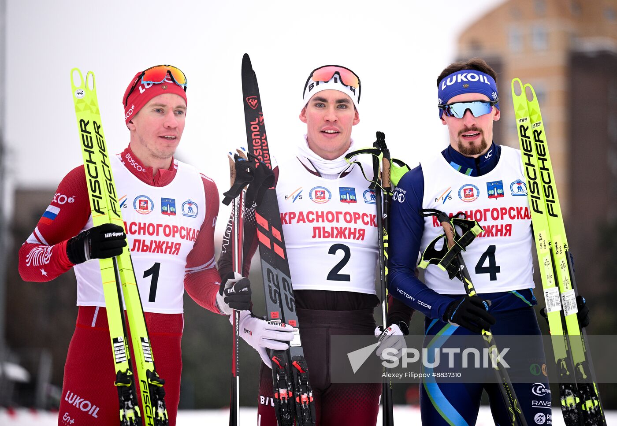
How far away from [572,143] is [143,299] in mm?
64068

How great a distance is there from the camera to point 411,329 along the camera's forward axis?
29.3m

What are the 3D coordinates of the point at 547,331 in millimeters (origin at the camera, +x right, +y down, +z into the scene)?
(5072, 2524, 28906)

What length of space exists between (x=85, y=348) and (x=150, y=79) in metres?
1.40

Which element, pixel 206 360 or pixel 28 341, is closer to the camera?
pixel 206 360

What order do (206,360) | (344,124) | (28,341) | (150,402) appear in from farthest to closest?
(28,341) → (206,360) → (344,124) → (150,402)

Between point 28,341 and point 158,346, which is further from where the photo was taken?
point 28,341

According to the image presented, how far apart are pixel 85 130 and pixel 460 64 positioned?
1906 mm

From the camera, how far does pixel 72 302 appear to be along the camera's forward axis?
4366 cm

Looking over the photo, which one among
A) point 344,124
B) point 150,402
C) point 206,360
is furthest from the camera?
point 206,360

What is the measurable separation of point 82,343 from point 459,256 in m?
1.80

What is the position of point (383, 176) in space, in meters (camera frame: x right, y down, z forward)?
(0.38, -0.19, 6.90)

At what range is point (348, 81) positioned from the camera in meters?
7.15

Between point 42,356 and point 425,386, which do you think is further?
point 42,356

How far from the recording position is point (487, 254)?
21.4ft

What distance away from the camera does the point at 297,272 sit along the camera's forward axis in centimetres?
684

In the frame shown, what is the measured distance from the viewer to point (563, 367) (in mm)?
6250

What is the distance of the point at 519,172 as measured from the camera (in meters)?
6.73

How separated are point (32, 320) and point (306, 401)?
40.7 meters

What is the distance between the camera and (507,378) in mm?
6121

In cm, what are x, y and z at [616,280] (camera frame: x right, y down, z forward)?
(1010, 221, 4466)

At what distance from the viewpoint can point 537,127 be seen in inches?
265

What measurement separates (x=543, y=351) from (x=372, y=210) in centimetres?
118
